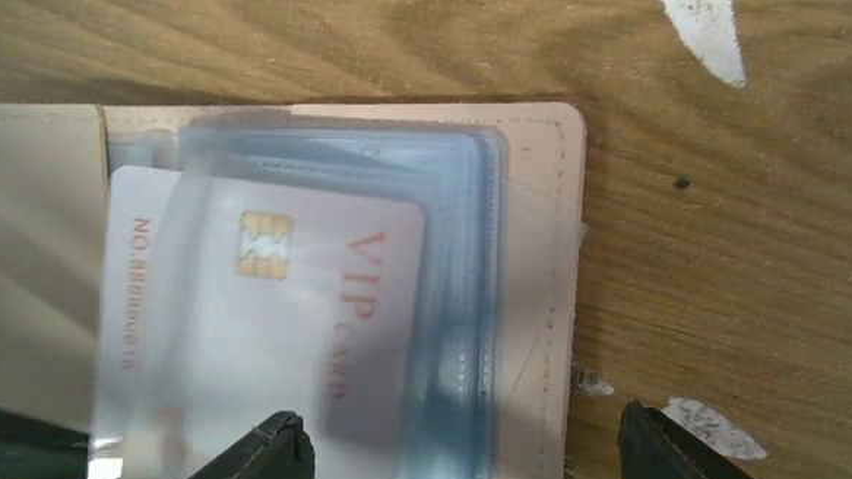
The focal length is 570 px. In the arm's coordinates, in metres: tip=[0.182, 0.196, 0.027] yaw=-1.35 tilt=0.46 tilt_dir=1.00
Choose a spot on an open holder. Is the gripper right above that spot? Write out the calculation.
Open holder: pixel (542, 332)
Going straight down, the gripper lands at: (484, 418)
Gap right in the picture ≈ 0.010 m
Gap up in the picture ≈ 0.016 m
Picture right, in the arm's axes = (cos(yaw), sin(yaw)) = (cos(-1.35), sin(-1.35)) = (0.219, -0.976)
Picture up, in the arm's axes = (-sin(yaw), cos(yaw)) = (0.976, 0.219)
Move = gap right · picture right + gap up · picture up = 0.010 · (0.219, -0.976) + 0.016 · (0.976, 0.219) = (0.018, -0.006) m
Goal = tip + move = (0.182, 0.196) + (0.018, -0.006) = (0.200, 0.190) m
Distance to move = √(0.018² + (-0.006)²) = 0.019 m
Lined up (within 0.02 m)? 0.019 < 0.02, so yes
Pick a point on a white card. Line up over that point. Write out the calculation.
White card: pixel (272, 317)
Going straight down, the gripper lands at: (484, 418)
Gap right in the picture ≈ -0.037 m
Gap up in the picture ≈ 0.019 m
Picture right, in the arm's axes = (cos(yaw), sin(yaw)) = (cos(-1.35), sin(-1.35)) = (0.219, -0.976)
Picture up, in the arm's axes = (-sin(yaw), cos(yaw)) = (0.976, 0.219)
Move = gap right · picture right + gap up · picture up = -0.037 · (0.219, -0.976) + 0.019 · (0.976, 0.219) = (0.010, 0.040) m
Goal = tip + move = (0.182, 0.196) + (0.010, 0.040) = (0.192, 0.236) m
Distance to move = √(0.010² + 0.040²) = 0.041 m
Lined up to begin with (within 0.02 m)? 0.041 ≥ 0.02, so no
